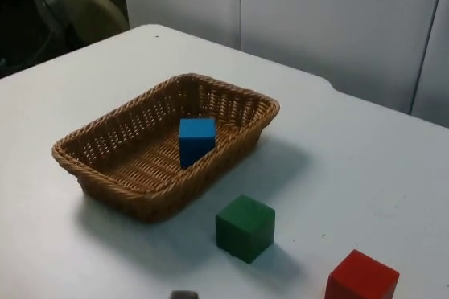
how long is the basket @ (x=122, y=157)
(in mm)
299 mm
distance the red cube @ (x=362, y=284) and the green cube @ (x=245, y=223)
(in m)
0.137 m
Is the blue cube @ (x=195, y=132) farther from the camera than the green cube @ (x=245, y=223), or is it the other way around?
the blue cube
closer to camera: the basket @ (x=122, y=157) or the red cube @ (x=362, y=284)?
the red cube
